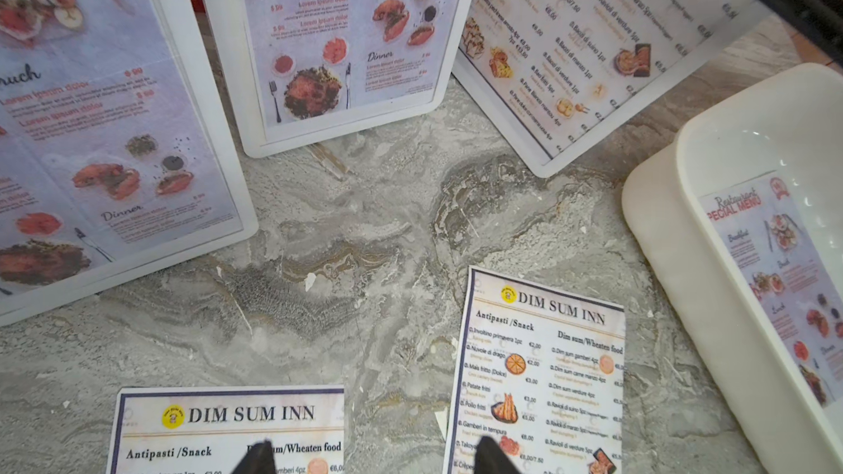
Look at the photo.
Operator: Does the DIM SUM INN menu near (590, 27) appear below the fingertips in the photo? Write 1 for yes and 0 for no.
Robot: 0
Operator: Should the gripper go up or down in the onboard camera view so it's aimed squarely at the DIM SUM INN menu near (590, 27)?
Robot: Up
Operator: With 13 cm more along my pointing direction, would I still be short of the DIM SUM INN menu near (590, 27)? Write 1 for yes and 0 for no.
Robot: 1
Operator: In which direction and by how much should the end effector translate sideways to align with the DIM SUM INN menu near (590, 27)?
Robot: 14.3 cm to the right
